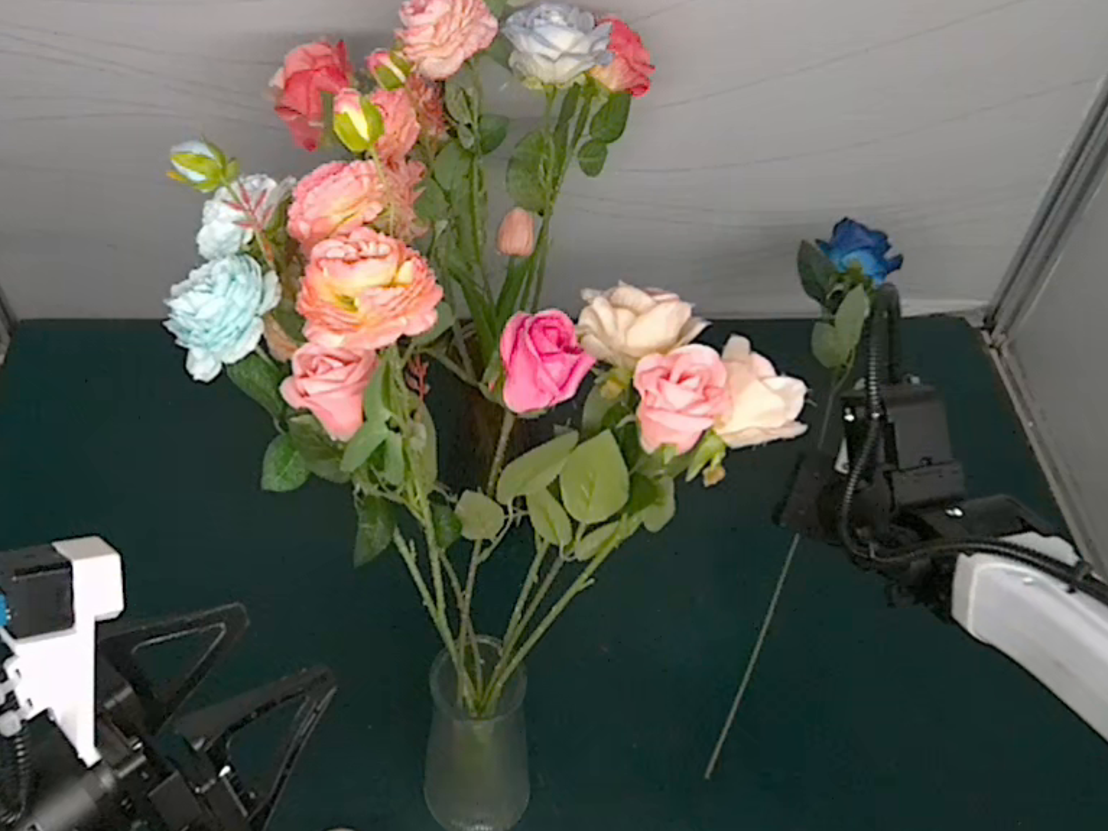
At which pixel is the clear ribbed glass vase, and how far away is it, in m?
(475, 773), 0.825 m
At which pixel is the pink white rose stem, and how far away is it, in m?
(682, 390), 0.591 m
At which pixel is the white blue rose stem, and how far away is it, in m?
(552, 45), 0.774 m
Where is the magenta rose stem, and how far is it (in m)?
(546, 359), 0.583 m
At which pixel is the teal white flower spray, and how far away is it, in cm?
(220, 314), 59.6 cm
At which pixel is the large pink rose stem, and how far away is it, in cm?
(312, 74), 83.2 cm
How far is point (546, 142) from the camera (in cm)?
83.8
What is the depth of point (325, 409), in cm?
60.4
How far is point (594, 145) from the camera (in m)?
0.917
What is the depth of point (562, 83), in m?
0.796
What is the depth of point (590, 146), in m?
0.915
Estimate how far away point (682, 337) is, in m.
0.656
